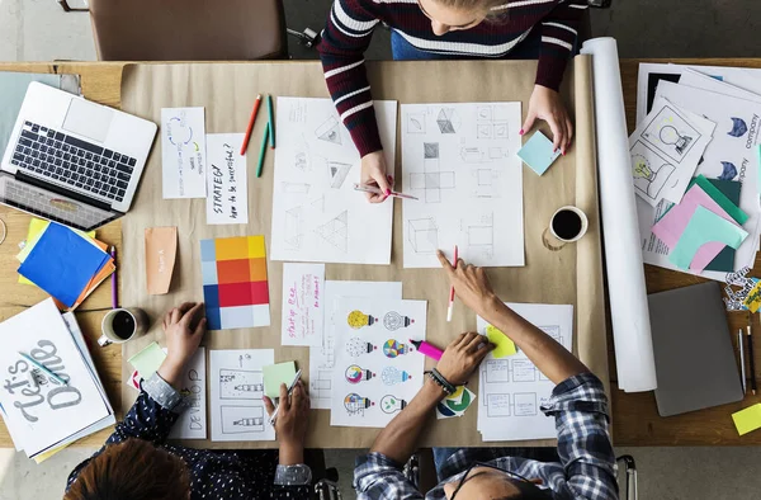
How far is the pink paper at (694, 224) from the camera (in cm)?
121.3
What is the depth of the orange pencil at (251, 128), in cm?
122.3
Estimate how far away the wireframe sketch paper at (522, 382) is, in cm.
117.4
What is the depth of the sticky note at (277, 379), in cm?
119.9
